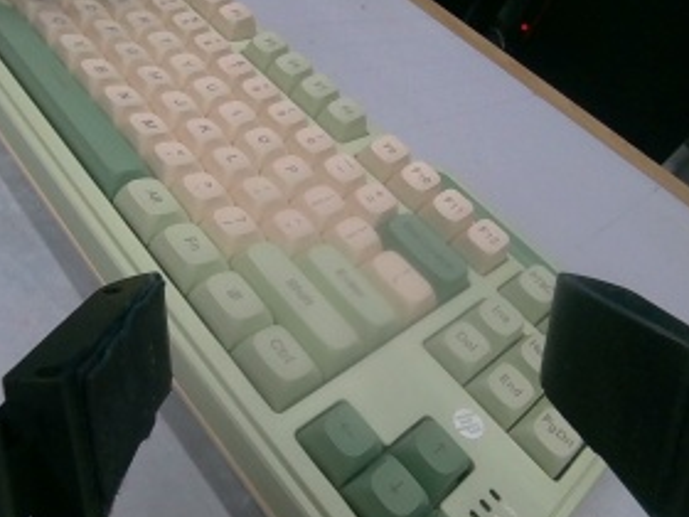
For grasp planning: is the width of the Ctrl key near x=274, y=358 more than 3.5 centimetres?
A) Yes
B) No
B
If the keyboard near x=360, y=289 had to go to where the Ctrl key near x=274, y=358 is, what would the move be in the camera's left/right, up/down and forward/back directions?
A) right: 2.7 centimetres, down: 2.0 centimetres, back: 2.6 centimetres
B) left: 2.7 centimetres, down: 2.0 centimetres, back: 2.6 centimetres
B
